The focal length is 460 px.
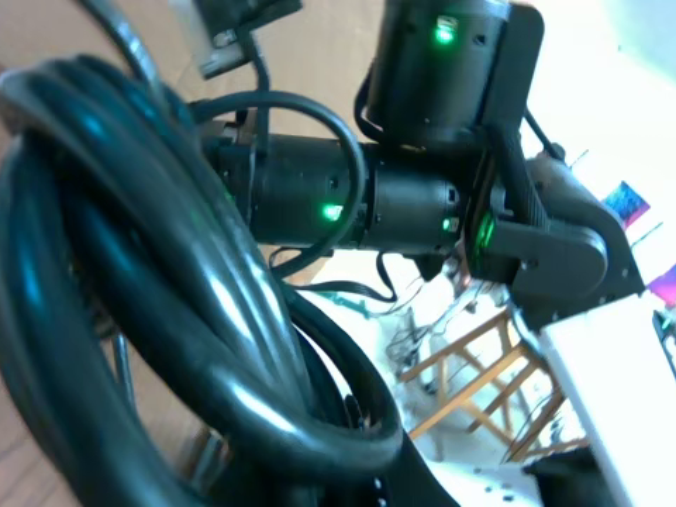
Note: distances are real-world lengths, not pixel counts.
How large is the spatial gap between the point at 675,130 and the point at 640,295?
10.330 ft

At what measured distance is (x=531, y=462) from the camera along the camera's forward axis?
1.202ft

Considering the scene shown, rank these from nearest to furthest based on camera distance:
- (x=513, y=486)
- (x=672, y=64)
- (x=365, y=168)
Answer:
1. (x=365, y=168)
2. (x=513, y=486)
3. (x=672, y=64)

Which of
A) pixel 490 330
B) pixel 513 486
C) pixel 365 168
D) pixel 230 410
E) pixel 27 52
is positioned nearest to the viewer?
pixel 230 410

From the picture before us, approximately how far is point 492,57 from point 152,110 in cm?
16.2

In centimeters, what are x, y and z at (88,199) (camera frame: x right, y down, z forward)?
(-3.7, -0.8, 6.6)

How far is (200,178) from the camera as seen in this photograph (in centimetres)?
7.3

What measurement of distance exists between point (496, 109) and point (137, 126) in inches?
6.77

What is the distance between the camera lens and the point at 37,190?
6.3 centimetres

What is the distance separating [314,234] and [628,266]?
5.81 inches

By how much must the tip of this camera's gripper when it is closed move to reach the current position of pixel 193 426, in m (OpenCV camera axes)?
(-0.168, 0.170, 0.439)

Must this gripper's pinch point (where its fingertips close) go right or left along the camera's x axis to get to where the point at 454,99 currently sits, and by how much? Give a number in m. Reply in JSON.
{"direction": "right", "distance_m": 0.053}

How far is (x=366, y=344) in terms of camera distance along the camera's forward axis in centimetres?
252.5

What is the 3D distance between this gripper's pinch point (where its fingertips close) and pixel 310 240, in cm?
13.0

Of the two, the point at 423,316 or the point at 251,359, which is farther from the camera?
the point at 423,316

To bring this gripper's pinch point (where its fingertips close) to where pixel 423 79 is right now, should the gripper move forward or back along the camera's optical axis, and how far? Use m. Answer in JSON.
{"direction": "forward", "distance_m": 0.099}

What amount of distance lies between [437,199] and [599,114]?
295.0 centimetres

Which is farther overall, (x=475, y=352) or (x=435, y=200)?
(x=475, y=352)

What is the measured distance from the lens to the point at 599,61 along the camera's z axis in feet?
8.421

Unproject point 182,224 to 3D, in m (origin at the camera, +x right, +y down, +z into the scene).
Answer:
(-0.023, -0.004, 0.066)

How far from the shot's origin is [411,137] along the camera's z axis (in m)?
0.206

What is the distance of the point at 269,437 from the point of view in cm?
6.1

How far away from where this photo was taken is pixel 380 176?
21.5 cm

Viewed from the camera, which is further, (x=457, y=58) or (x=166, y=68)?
(x=166, y=68)

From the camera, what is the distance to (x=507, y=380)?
7.174ft

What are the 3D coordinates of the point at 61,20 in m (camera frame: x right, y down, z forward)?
(-0.468, -0.394, 0.756)
